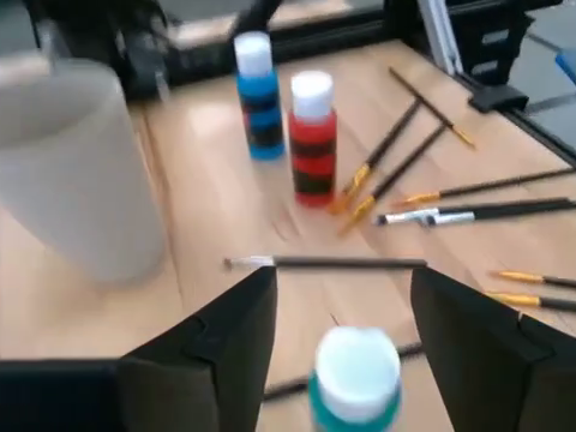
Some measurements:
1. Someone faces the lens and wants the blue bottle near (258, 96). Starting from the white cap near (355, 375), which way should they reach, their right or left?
Right
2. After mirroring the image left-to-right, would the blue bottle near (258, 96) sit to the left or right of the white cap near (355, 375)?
Right
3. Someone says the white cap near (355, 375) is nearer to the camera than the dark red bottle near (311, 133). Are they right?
Yes
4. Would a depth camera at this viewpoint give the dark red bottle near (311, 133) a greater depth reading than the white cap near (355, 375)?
Yes
